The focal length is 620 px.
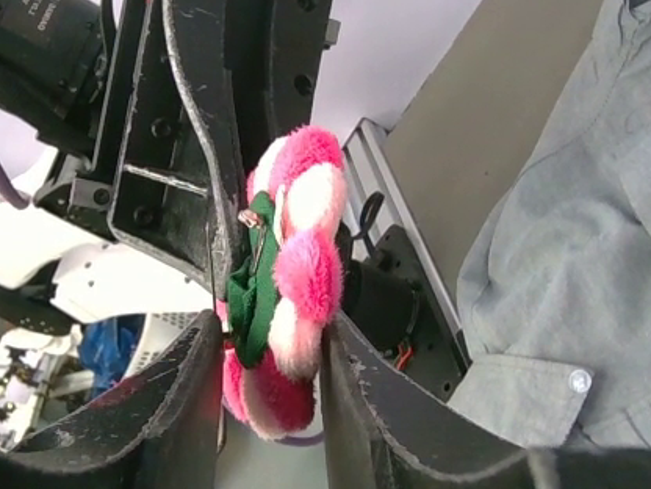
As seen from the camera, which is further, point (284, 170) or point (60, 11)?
point (60, 11)

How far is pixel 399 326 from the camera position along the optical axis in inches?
18.98

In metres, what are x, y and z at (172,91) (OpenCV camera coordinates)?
(-0.051, -0.051, 0.203)

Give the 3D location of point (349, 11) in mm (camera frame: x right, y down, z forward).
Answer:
(26, -251, 660)

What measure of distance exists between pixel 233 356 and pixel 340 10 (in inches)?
23.10

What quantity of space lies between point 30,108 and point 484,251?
1.010 feet

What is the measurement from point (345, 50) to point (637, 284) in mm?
450

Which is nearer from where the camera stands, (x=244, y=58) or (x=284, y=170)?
(x=284, y=170)

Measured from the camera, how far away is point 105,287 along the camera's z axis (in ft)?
1.60

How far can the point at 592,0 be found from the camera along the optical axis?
17.86 inches

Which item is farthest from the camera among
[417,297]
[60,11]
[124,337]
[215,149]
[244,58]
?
[124,337]

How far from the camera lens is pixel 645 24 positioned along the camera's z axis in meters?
0.37

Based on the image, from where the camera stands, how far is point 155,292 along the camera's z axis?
47.9cm

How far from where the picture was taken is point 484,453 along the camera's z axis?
2.75 inches

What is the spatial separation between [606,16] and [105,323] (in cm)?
84.5

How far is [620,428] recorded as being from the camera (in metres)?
0.32

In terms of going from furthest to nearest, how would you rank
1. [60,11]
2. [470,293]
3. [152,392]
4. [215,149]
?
[470,293] → [60,11] → [215,149] → [152,392]

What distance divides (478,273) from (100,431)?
38.9 cm

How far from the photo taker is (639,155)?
34.1 centimetres

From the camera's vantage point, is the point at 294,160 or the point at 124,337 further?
the point at 124,337

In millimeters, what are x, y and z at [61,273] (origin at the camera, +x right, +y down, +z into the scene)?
(-220, 24, 499)

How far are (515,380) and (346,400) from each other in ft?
0.96

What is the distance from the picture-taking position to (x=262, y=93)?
0.20m
